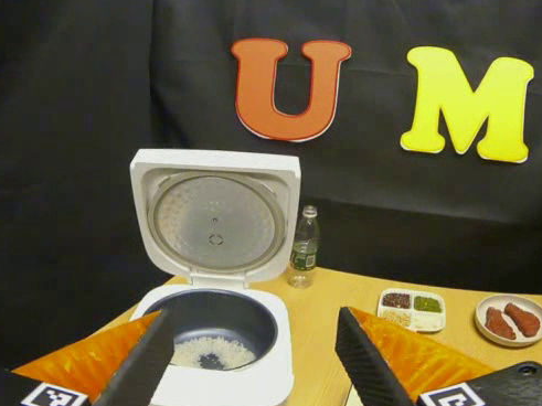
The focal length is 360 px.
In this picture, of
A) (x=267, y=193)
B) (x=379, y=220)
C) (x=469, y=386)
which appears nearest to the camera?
(x=469, y=386)

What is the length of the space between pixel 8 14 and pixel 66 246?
2.171ft

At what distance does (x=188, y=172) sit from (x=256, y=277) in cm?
21.4

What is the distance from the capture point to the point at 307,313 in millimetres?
676

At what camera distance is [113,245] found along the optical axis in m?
0.91

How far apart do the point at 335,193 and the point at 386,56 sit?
396 mm

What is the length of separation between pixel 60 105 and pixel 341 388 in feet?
2.85

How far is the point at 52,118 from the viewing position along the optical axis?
68.8cm

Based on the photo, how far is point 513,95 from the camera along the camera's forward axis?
64.3 cm

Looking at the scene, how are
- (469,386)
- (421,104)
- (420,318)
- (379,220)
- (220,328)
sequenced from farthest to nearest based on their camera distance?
1. (379,220)
2. (421,104)
3. (420,318)
4. (220,328)
5. (469,386)

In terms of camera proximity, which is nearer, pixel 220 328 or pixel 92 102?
pixel 220 328

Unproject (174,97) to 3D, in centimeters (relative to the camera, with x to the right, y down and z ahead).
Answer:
(-26.1, -31.9, 88.5)

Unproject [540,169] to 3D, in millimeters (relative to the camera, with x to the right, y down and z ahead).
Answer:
(659, -67, 675)

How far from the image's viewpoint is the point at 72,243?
81.2cm

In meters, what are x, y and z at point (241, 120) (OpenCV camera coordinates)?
(-0.076, -0.238, 0.876)

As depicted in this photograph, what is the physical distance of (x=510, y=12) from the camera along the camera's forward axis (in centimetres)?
57.0

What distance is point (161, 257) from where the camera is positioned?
1.657 ft

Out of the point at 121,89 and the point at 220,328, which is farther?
the point at 121,89

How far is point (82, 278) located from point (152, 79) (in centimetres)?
65.8

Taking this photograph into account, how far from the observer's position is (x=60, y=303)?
0.81 metres

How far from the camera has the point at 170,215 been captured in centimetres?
47.0

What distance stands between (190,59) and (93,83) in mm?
270
